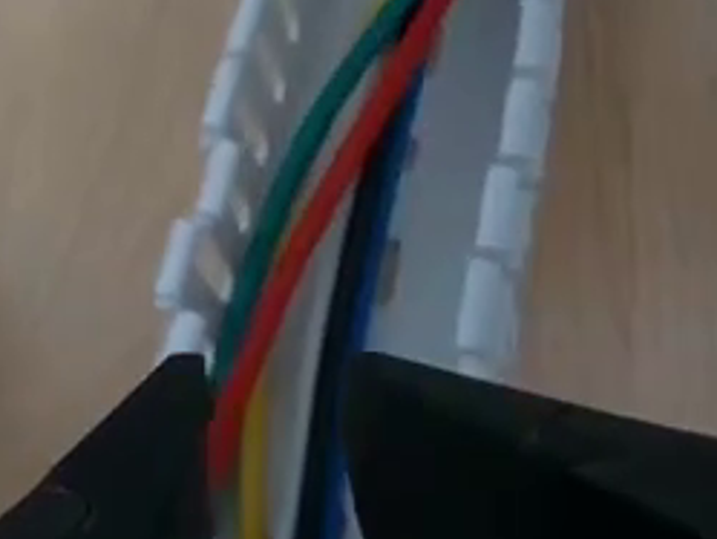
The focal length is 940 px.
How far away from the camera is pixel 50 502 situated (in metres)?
0.066

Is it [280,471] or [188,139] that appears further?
[188,139]

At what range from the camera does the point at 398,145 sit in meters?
0.194

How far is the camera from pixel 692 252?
0.581 feet

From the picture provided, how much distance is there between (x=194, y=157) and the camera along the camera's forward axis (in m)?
0.200

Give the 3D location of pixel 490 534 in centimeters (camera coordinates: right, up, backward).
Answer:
(0.9, -1.9, -7.2)

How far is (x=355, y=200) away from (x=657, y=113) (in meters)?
0.059

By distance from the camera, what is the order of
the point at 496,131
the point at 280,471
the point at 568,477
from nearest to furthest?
the point at 568,477, the point at 280,471, the point at 496,131

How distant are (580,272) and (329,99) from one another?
0.196ft

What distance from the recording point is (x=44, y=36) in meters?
0.220

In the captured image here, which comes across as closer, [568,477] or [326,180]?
[568,477]

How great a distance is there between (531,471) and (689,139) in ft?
0.430

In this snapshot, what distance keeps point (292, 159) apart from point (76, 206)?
5.0 cm

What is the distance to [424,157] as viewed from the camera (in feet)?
0.629

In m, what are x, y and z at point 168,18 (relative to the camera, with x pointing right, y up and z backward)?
(-0.045, 0.060, -0.215)

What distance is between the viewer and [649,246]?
17.9 centimetres

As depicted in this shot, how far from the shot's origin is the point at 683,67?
191 mm
